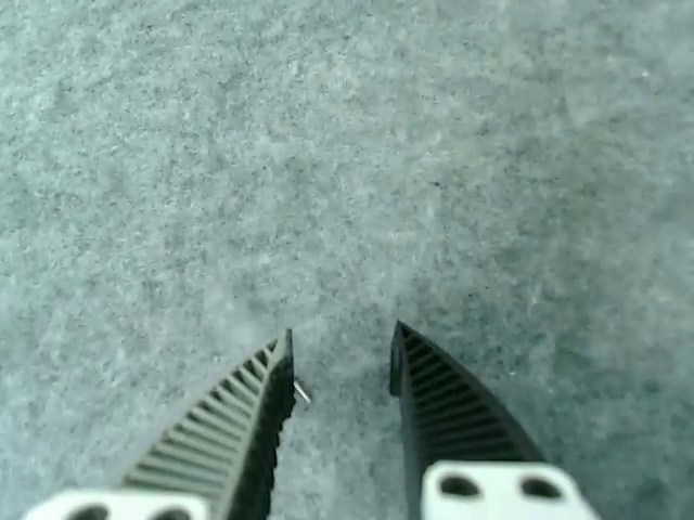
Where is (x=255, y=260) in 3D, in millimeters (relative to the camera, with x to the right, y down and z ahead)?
(-29, 0, 161)

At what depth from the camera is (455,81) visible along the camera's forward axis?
0.539ft

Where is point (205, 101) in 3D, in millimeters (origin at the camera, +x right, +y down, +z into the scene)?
(-51, -59, 181)

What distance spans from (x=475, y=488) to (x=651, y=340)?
0.089 metres

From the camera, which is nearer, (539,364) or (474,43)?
(539,364)

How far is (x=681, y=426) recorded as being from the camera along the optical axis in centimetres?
12.7

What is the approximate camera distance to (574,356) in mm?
136

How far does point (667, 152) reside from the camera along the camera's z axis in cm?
14.6

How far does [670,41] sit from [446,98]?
72 mm

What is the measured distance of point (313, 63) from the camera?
0.176m

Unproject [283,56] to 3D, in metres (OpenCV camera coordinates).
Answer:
(-0.022, -0.074, 0.179)

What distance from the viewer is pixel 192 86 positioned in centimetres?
18.3

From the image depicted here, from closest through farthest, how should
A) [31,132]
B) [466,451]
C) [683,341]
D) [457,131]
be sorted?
[466,451]
[683,341]
[457,131]
[31,132]

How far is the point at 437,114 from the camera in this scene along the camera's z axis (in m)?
0.162

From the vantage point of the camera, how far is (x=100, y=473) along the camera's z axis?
0.153 metres

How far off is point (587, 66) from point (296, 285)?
0.382 ft

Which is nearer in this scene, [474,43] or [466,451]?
[466,451]

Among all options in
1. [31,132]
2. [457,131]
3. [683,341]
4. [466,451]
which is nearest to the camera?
[466,451]

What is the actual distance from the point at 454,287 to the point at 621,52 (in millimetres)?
93

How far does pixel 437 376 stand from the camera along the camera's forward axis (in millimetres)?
109

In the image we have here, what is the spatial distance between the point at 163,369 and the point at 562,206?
13.4 cm

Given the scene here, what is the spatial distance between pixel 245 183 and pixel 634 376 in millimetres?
132

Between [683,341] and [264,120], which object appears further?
[264,120]
